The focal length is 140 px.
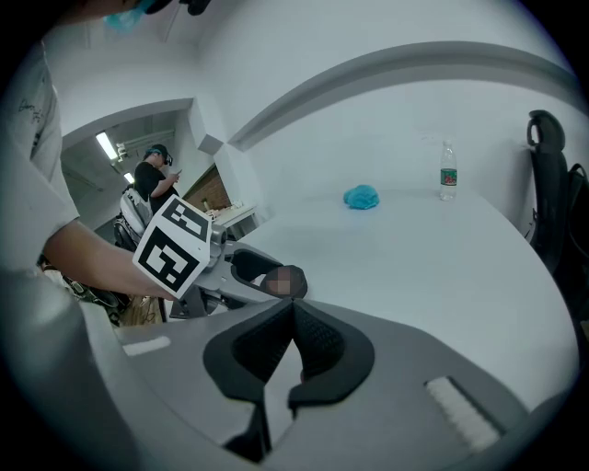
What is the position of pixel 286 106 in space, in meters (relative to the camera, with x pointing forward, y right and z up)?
(0.825, -0.058, 0.938)

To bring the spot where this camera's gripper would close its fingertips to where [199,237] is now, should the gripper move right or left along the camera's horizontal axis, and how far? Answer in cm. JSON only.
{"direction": "left", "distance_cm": 8.8}

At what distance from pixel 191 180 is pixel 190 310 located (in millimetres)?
3418

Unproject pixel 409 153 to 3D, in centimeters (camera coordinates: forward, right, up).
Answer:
(57.6, 62.9, 43.6)

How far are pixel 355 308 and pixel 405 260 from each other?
15.0 cm

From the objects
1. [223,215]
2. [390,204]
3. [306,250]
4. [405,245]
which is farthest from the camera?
[223,215]

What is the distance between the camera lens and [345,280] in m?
0.26

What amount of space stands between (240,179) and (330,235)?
52.70 inches

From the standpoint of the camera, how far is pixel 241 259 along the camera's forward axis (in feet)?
0.71

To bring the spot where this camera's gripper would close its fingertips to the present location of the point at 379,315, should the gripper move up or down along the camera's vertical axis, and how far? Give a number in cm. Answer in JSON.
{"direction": "down", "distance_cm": 7.2}

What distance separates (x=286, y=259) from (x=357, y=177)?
75.0 cm

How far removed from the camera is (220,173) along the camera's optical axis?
5.016 feet

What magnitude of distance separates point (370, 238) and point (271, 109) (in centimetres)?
112.3

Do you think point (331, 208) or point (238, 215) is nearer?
point (331, 208)

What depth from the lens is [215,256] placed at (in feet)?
0.49

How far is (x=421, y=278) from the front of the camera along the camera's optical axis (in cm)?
19.1

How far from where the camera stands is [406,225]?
33.7 centimetres

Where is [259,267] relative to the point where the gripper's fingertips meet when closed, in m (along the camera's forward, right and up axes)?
(0.128, -0.053, -0.008)

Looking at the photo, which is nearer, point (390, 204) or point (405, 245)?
point (405, 245)

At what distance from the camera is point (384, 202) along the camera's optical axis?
522mm

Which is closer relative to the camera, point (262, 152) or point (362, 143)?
point (362, 143)

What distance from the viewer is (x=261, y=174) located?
134.8cm

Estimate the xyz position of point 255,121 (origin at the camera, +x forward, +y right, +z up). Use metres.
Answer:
(0.979, -0.333, 0.940)

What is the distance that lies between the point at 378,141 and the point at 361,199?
1.514 ft

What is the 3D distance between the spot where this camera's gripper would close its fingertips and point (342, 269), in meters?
0.21

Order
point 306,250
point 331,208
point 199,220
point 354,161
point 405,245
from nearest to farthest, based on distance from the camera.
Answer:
point 199,220
point 405,245
point 306,250
point 331,208
point 354,161

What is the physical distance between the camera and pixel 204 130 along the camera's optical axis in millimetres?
1073
